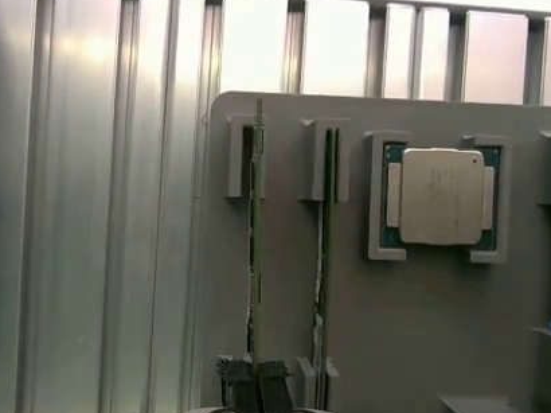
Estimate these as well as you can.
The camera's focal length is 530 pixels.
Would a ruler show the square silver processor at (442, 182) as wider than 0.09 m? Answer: nope
